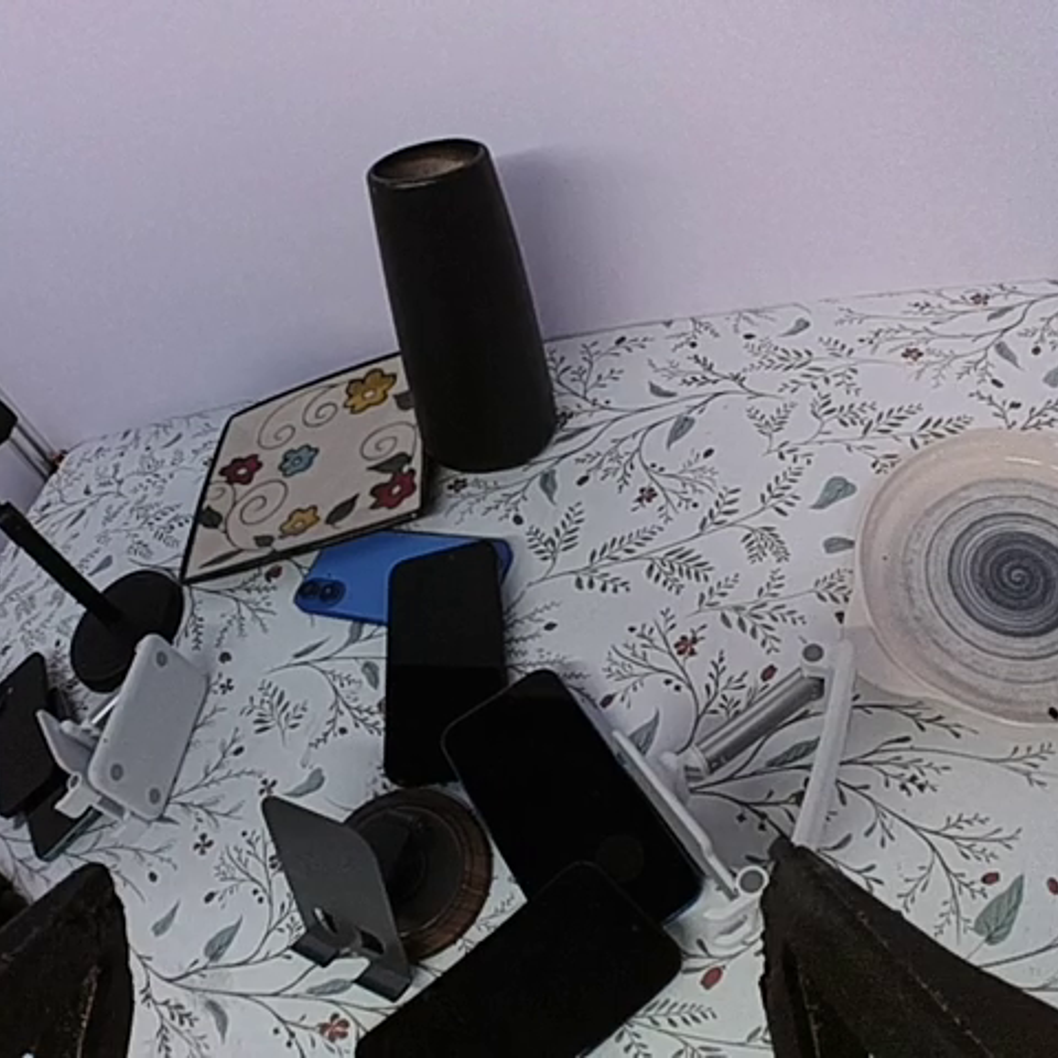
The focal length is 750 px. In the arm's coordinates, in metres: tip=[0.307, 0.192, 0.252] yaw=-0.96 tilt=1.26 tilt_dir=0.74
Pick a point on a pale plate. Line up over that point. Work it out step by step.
Pale plate: at (1017, 574)
Where the gripper would land: (669, 1036)
Gap right in the picture ≈ 0.223 m
Gap up in the picture ≈ 0.165 m
Picture right, in the arm's axes = (cos(yaw), sin(yaw)) = (cos(-0.96), sin(-0.96)) = (0.574, -0.819)
Picture up, in the arm's axes = (-sin(yaw), cos(yaw)) = (0.819, 0.574)
Move = gap right × picture right + gap up × picture up = 0.223 × (0.574, -0.819) + 0.165 × (0.819, 0.574) = (0.263, -0.088) m
Target = tip + move = (0.307, 0.192) + (0.263, -0.088) = (0.570, 0.104) m
Length of the move = √(0.263² + (-0.088)²) = 0.277 m
Lined up before the move (within 0.02 m)? 0.277 ≥ 0.02, so no
